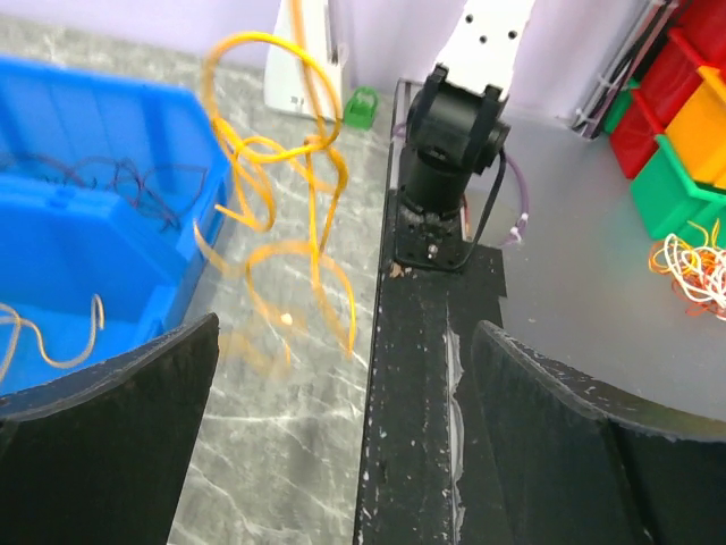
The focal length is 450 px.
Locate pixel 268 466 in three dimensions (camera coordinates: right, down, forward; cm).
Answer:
(-6.2, 12.8, 29.6)

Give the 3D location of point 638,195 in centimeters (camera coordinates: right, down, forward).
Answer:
(35.8, -10.3, 56.9)

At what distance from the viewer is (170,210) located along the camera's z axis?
42.4cm

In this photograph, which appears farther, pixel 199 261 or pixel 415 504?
pixel 199 261

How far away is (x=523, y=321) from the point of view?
0.411m

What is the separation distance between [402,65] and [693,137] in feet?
1.283

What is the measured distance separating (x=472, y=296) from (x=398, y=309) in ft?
0.247

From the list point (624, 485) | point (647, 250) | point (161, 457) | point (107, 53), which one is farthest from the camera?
point (107, 53)

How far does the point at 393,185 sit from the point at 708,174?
33.9cm

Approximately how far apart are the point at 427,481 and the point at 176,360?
9.55 inches

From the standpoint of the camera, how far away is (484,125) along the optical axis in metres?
0.365

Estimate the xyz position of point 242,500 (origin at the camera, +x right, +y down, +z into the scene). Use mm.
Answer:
(-76, 143, 280)

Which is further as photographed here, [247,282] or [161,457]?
[247,282]

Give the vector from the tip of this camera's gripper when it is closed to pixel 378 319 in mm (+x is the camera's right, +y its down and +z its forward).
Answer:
(21, 21, 239)

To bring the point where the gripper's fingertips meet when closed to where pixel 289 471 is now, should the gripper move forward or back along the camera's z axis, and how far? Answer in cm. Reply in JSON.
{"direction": "forward", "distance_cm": 14.7}

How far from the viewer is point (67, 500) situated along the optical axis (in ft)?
0.244

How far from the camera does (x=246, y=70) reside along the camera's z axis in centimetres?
63.6

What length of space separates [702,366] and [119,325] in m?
0.513

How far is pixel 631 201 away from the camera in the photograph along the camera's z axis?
575 mm

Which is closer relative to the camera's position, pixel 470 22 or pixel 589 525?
pixel 589 525

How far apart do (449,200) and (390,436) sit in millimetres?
244

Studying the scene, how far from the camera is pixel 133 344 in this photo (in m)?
0.275

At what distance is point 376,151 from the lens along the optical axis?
55.6 centimetres

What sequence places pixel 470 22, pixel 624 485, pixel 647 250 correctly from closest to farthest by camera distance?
pixel 624 485
pixel 470 22
pixel 647 250

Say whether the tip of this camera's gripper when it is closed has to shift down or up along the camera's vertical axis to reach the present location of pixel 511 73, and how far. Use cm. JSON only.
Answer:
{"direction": "up", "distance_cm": 17.8}

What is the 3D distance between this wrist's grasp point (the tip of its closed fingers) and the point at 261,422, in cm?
19.7

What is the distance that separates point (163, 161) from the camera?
1.346 ft
